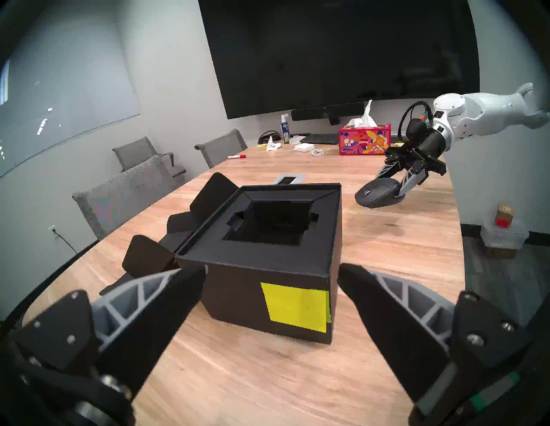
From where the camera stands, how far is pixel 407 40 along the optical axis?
0.86 meters

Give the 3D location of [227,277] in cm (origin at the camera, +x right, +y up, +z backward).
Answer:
(-5.9, -8.7, -26.6)

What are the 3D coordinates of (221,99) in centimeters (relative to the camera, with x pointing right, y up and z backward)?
(-44.3, 95.2, -170.3)

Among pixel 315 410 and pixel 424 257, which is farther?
pixel 424 257

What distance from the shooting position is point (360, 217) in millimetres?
535

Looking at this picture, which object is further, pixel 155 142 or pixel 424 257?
pixel 155 142

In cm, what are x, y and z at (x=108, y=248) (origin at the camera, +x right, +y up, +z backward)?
(-55.8, -12.7, -63.7)

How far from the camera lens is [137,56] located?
185.6 cm

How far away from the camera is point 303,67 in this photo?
3.874 feet

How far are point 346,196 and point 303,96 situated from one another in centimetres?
92.8

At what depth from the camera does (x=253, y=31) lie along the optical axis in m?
1.18

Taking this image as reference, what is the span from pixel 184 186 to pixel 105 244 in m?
0.46

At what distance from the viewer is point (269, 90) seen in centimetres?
135.1

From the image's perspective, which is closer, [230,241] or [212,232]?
[230,241]

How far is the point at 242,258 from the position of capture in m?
0.26

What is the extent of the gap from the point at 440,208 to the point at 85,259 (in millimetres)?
1093

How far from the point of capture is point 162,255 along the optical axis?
0.975 feet

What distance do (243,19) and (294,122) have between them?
76.0cm

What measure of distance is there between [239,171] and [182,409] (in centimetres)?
96.1

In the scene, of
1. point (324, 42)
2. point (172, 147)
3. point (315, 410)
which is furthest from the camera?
point (172, 147)

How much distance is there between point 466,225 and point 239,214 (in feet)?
5.54

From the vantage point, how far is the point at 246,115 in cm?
153.3

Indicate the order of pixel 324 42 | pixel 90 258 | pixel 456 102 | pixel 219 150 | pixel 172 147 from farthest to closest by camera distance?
pixel 172 147 > pixel 219 150 > pixel 324 42 > pixel 90 258 > pixel 456 102
